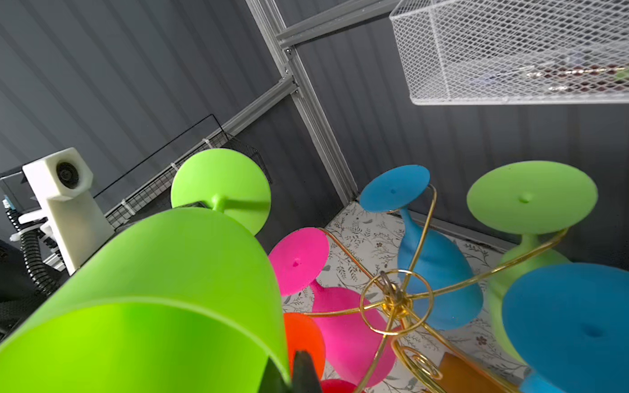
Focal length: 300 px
### How far does point <511, 144> sit from point <412, 156>? (in mm) Answer in JSON.
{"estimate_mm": 208}

### Point <299, 252>: less than 500 mm from camera? Answer in JSON.
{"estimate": true}

### distance camera point <337, 16>
(in mm) Answer in JSON.
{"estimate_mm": 563}

### Report the depth value at point <511, 144>. (in mm) Answer in JSON.
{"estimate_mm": 500}

### Estimate depth: point <226, 43>. (in mm) Answer in JSON.
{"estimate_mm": 682}

